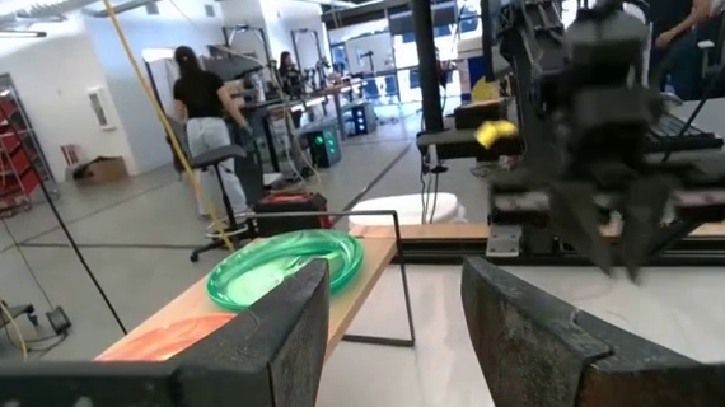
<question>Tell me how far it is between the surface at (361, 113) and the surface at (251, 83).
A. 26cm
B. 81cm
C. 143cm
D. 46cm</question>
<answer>C</answer>
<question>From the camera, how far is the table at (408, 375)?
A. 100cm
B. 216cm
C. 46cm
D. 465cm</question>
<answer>C</answer>
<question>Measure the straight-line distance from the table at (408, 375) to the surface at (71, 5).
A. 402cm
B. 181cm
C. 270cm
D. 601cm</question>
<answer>D</answer>
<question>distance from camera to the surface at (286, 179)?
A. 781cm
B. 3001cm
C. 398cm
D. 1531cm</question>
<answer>C</answer>
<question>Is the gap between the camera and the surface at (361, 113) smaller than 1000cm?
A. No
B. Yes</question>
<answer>B</answer>
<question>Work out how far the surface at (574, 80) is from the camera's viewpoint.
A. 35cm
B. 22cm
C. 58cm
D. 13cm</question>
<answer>A</answer>
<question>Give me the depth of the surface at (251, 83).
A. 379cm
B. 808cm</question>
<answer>A</answer>
